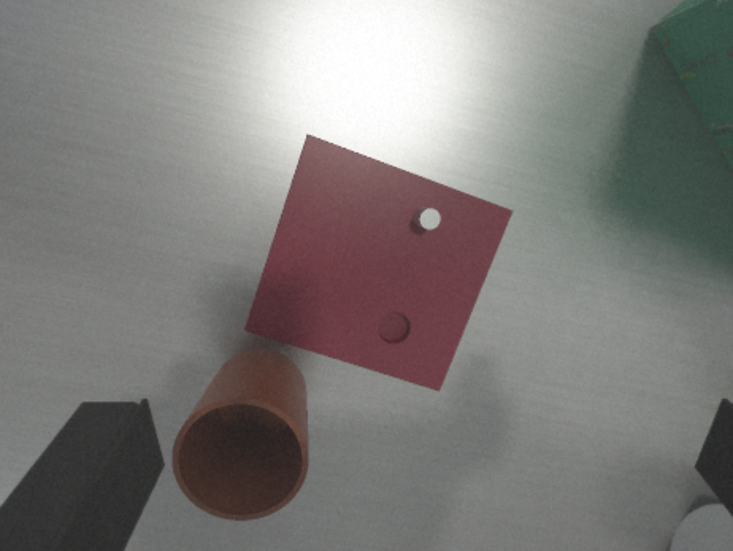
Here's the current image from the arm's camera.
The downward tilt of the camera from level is 79°.
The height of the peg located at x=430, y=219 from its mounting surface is 12 millimeters.
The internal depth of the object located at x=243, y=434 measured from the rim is 46 millimeters.
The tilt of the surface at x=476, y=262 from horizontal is 0°.
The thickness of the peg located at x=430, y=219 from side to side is 7 millimeters.
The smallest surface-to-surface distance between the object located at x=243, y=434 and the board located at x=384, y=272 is 6 millimeters.
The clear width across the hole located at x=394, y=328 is 12 millimeters.
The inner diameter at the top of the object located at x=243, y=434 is 35 millimeters.
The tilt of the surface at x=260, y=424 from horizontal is 0°.
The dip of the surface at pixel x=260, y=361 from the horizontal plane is 88°.
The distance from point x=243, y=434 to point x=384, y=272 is 82 millimeters.
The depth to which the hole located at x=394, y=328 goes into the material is 5 millimeters.
